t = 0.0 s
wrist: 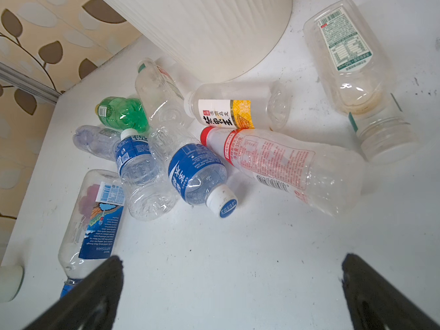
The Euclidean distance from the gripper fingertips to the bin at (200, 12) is 0.253 meters.
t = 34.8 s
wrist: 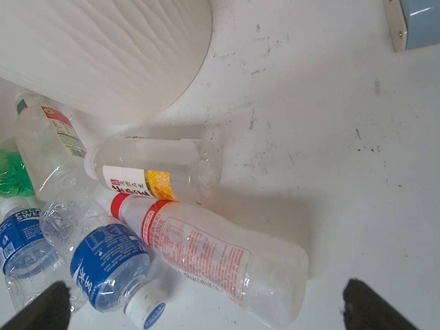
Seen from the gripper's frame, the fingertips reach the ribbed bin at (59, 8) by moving 0.101 meters left, 0.078 meters up and 0.150 meters forward.
